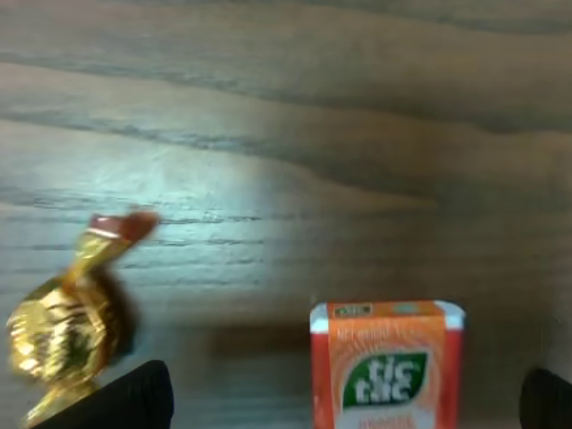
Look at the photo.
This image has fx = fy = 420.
With the gripper at the image centre, which of its sides is more likely to bump the binned orange pack, left or right?
Right.

If the robot was trying to centre the binned orange pack, did its aim overshoot to the right?
No.

